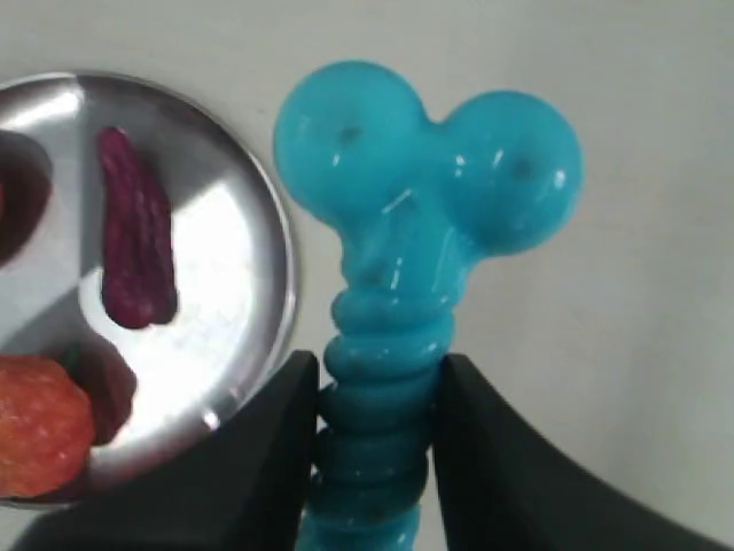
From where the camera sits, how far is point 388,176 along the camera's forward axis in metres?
0.108

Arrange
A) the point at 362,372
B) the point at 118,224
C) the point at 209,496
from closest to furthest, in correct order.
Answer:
the point at 209,496 → the point at 362,372 → the point at 118,224

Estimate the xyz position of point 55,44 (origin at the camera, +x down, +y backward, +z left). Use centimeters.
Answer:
(-13.3, -36.4, 19.8)

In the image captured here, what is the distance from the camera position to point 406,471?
113mm

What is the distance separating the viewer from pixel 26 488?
1.009 ft

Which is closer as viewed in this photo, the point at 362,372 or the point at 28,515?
the point at 362,372

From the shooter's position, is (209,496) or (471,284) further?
(471,284)

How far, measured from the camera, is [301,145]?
108 millimetres

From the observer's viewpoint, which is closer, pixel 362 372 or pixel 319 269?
pixel 362 372

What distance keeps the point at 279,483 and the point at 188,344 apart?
30.0cm

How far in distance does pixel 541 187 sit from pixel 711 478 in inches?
14.56

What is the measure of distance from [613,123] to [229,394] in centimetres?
31.2

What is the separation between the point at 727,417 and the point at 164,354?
0.371 metres

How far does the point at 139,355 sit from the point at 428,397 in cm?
28.8

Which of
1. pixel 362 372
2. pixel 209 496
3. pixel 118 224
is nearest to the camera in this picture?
pixel 209 496

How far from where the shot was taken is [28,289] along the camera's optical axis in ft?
1.156

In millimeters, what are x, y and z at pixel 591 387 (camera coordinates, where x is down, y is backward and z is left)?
(89, -375, -149)

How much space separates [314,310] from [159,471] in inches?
11.81

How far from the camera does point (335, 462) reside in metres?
0.111

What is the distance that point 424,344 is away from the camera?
111mm

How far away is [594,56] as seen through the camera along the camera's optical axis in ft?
1.293

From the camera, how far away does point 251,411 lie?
0.290 ft

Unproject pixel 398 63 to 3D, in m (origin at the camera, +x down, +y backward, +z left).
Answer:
(-0.128, -0.383, -0.022)
